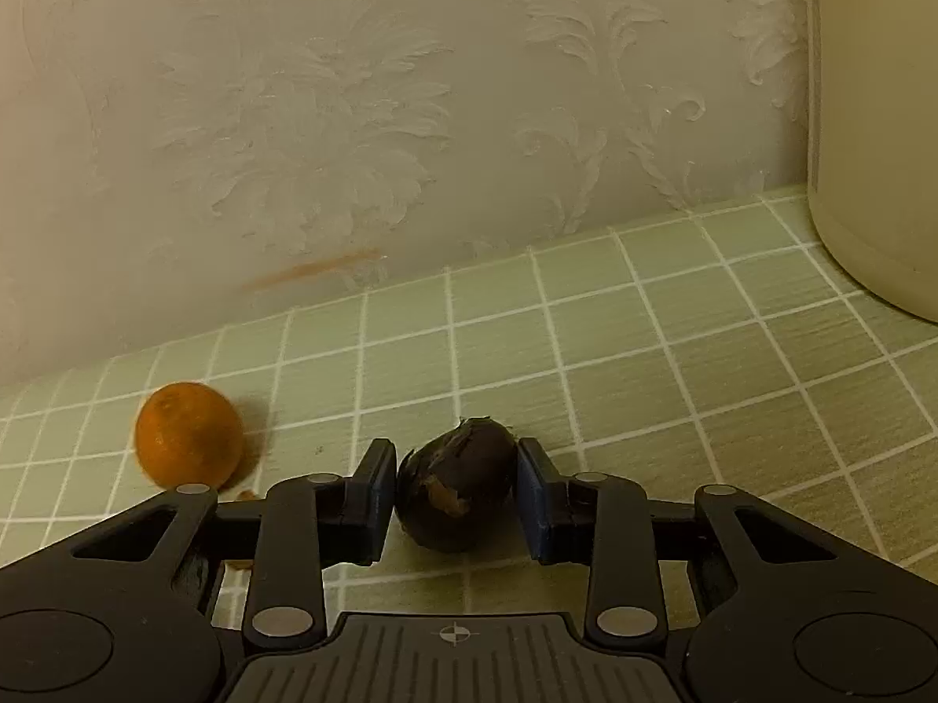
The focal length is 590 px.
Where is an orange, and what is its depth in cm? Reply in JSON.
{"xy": [187, 433], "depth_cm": 18.3}
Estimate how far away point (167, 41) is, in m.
0.212
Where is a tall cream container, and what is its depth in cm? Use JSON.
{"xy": [933, 199], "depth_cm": 13.9}
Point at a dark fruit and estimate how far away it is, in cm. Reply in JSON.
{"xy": [453, 486], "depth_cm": 12.5}
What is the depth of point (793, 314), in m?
0.189
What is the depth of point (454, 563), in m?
0.156
